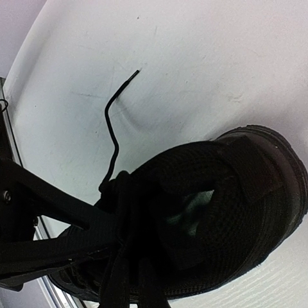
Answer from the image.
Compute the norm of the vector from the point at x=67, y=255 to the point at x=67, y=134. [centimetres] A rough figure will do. Roughly 23 centimetres.
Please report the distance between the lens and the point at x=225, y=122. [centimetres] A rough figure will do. Around 18 centimetres.
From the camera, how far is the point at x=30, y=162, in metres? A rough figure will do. 0.36 metres, roughly.
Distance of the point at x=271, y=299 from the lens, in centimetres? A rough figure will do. Close to 14 centimetres.
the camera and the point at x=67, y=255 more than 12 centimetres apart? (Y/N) N.
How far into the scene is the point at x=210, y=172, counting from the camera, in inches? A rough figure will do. 3 inches or so.
